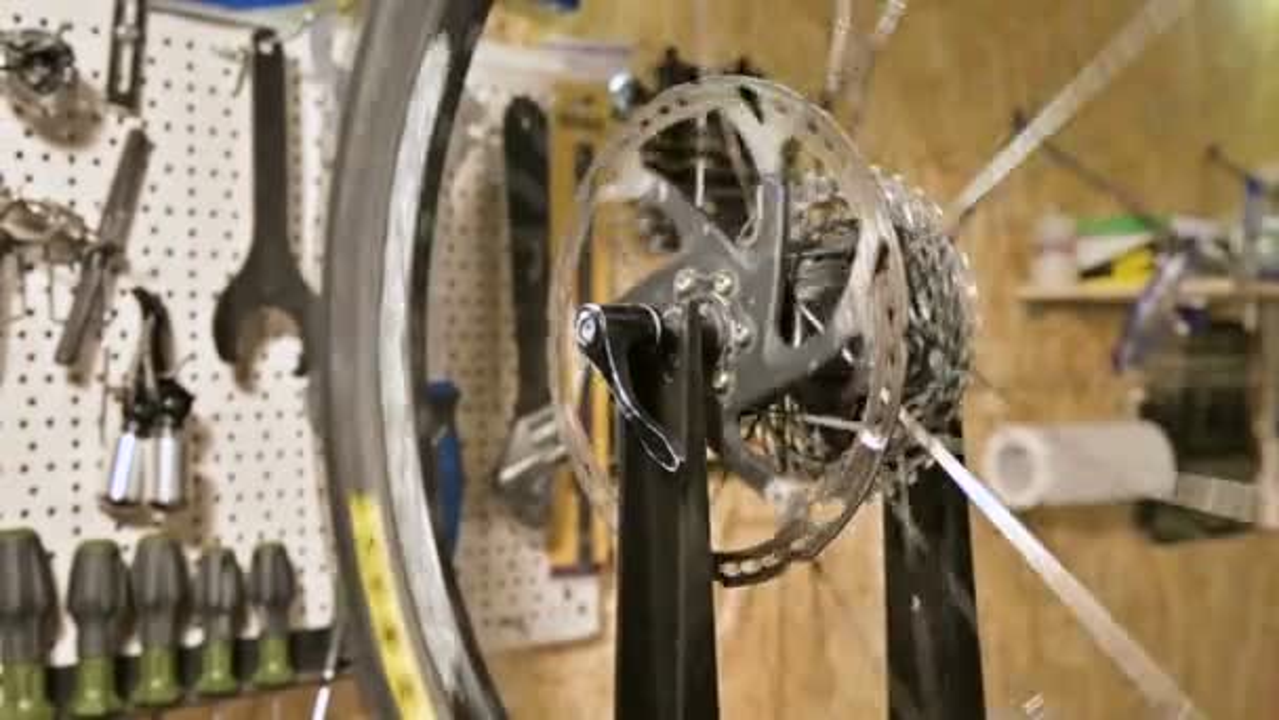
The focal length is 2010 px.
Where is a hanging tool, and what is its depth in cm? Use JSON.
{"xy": [531, 316], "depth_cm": 120.1}
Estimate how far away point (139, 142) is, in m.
1.08
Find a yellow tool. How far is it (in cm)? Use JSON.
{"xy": [569, 167], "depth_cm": 122.4}
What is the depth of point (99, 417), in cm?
106.5
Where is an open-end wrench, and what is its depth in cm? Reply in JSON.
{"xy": [268, 224], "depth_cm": 112.0}
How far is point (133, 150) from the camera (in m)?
1.08
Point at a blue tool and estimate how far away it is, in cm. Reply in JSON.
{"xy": [447, 464], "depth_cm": 113.4}
